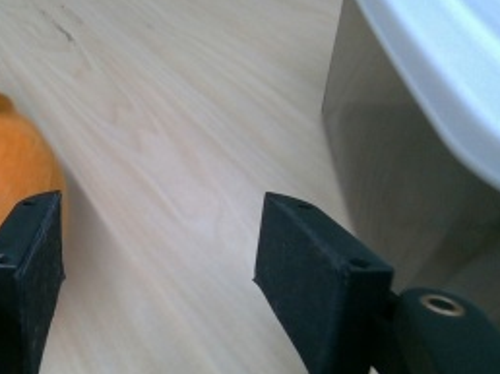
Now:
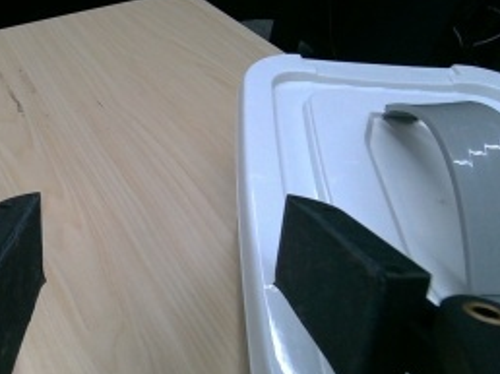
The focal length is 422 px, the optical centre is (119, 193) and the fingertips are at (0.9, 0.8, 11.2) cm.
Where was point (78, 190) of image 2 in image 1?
[147, 101]
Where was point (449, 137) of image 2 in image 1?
out of view
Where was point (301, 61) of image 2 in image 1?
out of view
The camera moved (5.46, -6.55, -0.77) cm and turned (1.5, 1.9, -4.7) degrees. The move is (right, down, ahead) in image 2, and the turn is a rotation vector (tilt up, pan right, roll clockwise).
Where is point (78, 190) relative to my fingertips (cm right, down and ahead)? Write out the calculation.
Same point in image 1: (147, 101)
Lens distortion: small
Without the rotation = (147, 101) rotated by (-1.5, -1.9, 4.7) degrees = (140, 115)
Parallax in y = 115 − 190 = -75 px
Pixels from centre = 115 − 193 = -78 px
Depth = (focal length × move down − pixels from centre × move ahead) / parallax = (422 × (-6.55) − (-78) × (-0.77)) / (-75) = (-2764.1 − 60.06) / (-75) = -2824.16 / (-75) = 37.7 cm
Right of the camera = (x − centre x) × depth / focal length = (78 − 119) × 37.7 / 422 = -3.7 cm
Down from the camera = (y − centre y) × depth / focal length = (190 − 193) × 37.7 / 422 = -0.3 cm
Offset = (right, down, depth) − fingertips = (-3.7, -0.3, 37.7) − (0.9, 0.8, 11.2) = (-4.6, -1.1, 26.5) cm
Between the fingers? no
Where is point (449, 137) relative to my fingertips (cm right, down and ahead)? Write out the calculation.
Same point in image 1: out of view, so can't triangulate
Depth ≈ 16.3 cm
Right of the camera ≈ 12.9 cm
Down from the camera ≈ -2.2 cm
Offset = (right, down, depth) − fingertips = (12.9, -2.2, 16.3) − (0.9, 0.8, 11.2) = (12.0, -3.0, 5.1) cm
Between the fingers? no
